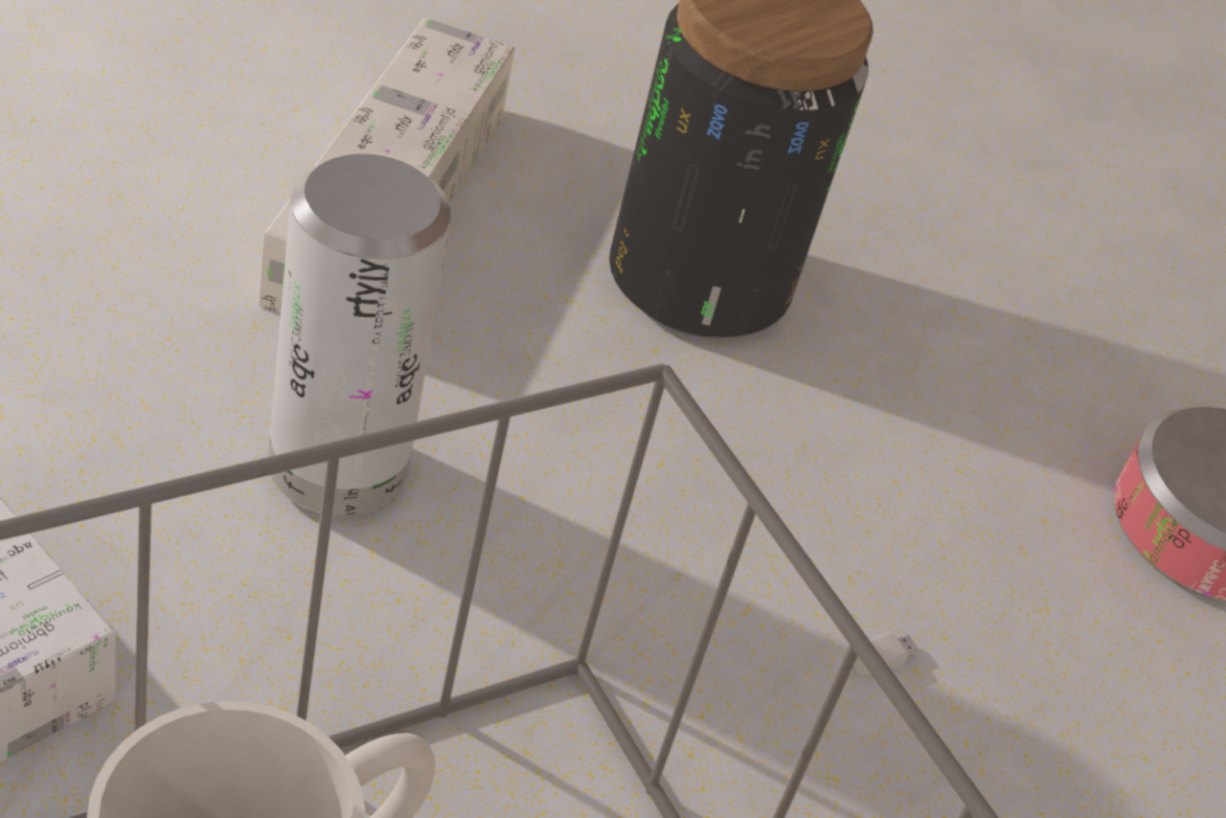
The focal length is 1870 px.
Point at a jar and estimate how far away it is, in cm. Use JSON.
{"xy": [737, 158], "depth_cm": 73.3}
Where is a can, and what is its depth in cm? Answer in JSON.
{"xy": [355, 322], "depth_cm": 62.2}
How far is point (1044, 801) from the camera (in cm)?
66.2
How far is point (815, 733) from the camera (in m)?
0.528
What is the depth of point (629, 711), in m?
0.656
